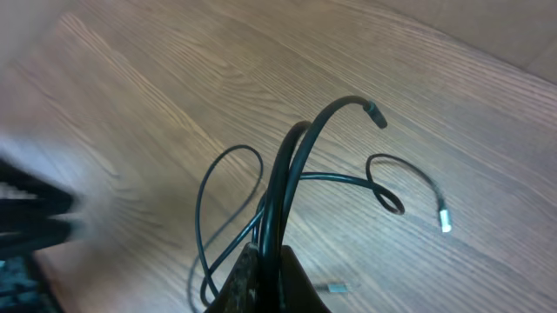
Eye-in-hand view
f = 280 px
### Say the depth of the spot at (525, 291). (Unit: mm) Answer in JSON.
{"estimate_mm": 335}

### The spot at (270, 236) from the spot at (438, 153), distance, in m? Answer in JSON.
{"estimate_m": 0.396}

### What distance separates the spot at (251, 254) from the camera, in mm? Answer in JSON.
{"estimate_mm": 83}

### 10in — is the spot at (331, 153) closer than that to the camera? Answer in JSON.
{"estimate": false}

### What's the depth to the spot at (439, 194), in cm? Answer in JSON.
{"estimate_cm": 38.7}

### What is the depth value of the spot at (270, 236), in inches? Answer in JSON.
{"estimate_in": 3.4}

